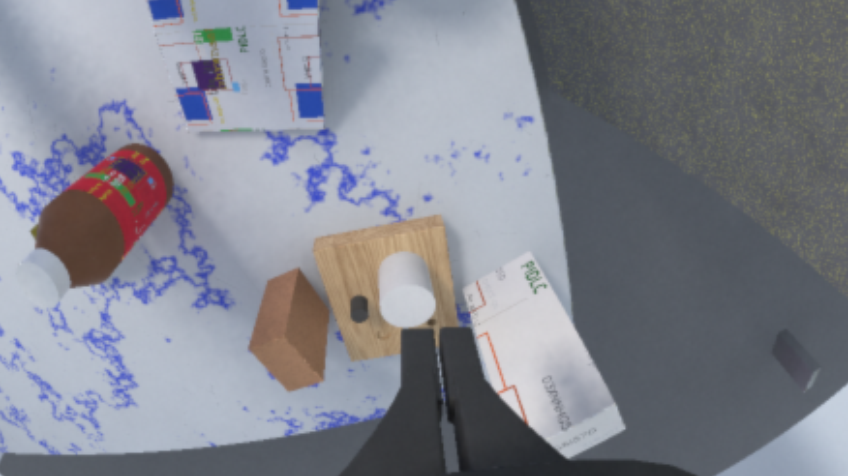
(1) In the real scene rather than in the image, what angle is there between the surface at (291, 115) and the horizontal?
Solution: about 28°
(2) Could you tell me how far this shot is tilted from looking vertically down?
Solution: about 31°
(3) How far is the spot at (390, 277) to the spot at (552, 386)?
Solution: about 12.8 centimetres
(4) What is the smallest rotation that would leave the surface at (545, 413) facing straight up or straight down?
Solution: about 90°
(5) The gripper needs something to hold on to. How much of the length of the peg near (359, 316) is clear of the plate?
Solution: about 1.7 centimetres
